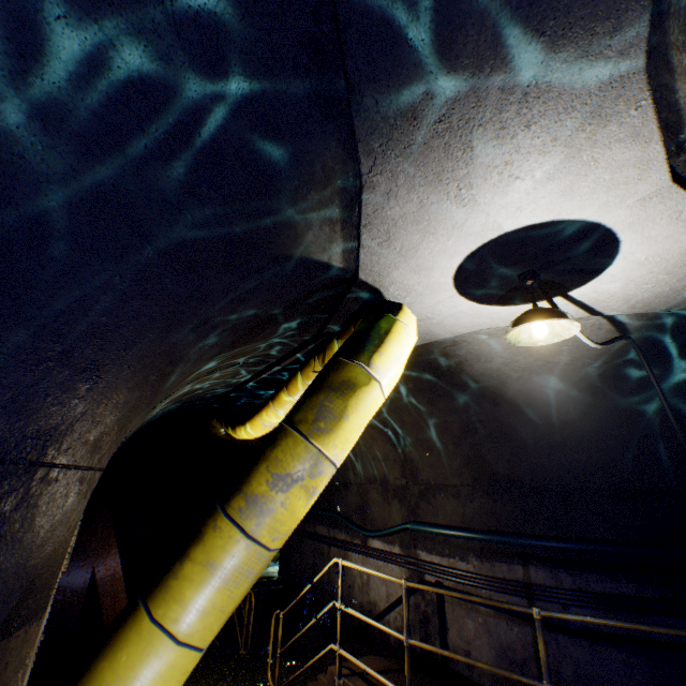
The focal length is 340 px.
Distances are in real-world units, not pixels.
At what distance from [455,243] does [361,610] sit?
6.64 meters

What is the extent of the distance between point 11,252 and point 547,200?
2.62m

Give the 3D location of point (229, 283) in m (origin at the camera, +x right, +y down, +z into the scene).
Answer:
(-0.79, -0.41, 2.39)

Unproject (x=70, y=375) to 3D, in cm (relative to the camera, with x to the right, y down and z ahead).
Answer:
(-145, 17, 182)

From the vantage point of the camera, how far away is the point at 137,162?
147 cm

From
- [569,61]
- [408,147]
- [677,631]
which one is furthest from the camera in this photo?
[677,631]

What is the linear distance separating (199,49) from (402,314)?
5.76ft

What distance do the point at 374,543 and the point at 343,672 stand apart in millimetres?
2031

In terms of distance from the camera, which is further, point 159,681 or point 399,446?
point 399,446

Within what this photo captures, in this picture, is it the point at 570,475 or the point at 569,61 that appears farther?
the point at 570,475

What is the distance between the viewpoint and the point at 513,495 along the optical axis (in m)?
4.48

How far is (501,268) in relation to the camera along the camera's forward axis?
262cm

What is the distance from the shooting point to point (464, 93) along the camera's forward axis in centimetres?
147

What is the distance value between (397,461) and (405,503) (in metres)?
0.68

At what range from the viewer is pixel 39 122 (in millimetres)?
1200

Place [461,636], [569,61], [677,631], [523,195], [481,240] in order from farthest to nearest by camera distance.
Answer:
[461,636], [677,631], [481,240], [523,195], [569,61]

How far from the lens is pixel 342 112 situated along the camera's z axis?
1.66 metres

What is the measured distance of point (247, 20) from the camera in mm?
1278

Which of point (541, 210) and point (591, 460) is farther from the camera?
point (591, 460)

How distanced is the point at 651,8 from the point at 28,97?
84.7 inches

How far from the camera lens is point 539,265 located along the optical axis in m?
2.57

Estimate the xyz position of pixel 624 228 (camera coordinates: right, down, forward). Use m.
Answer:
(1.80, -0.73, 2.19)

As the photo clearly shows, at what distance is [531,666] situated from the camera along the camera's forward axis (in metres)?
3.93
